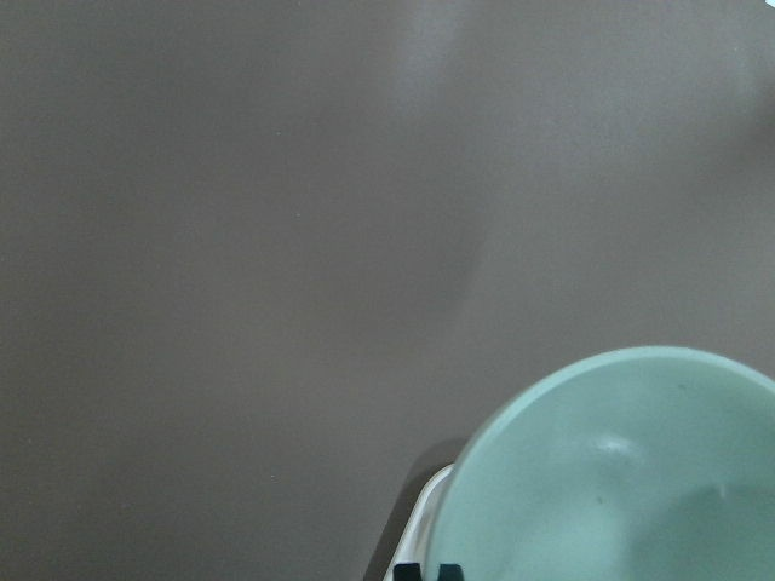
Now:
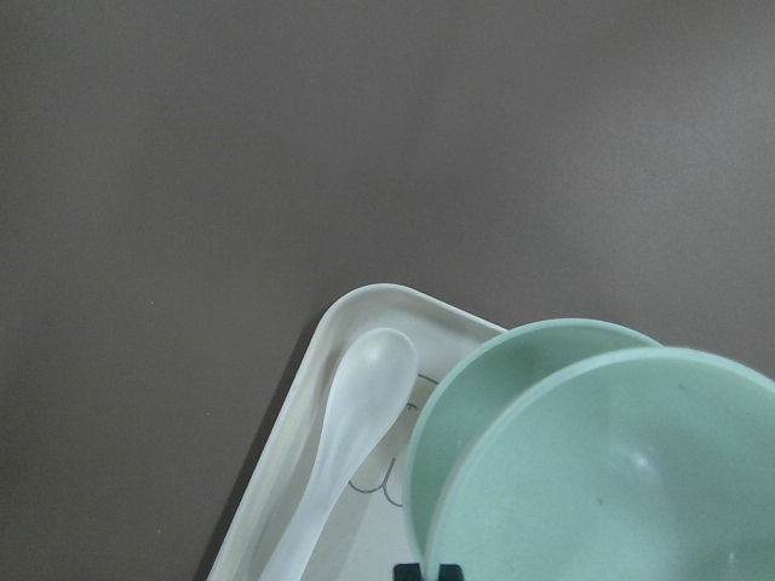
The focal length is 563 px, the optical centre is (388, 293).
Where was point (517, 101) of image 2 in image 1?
[573, 296]
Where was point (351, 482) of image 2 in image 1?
out of view
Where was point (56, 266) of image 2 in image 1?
[186, 446]
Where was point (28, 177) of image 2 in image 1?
[160, 363]
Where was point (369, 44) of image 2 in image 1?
[459, 245]
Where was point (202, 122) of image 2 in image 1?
[319, 313]
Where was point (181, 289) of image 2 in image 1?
[298, 463]
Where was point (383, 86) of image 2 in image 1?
[469, 282]
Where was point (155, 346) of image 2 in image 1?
[276, 515]
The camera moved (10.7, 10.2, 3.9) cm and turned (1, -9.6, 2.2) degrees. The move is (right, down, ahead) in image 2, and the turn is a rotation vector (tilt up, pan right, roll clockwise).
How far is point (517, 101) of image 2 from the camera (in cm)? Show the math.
In image 1: (573, 296)
Lens distortion: small
With the camera's turn undone = (573, 296) rotated by (-1, 9.6, -2.2) degrees = (685, 297)
Disparity in y = 297 - 101 = 196 px
Pixels from centre = 297 - 293 = 4 px
Depth = (focal length · move down - pixels from centre · move ahead) / disparity = (563 · 10.2 - 4 · 3.9) / 196 = (5742.6 - 15.6) / 196 = 5727 / 196 = 29.2 cm
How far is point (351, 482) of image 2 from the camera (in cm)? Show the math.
In image 1: out of view, so can't triangulate
Depth ≈ 27.0 cm
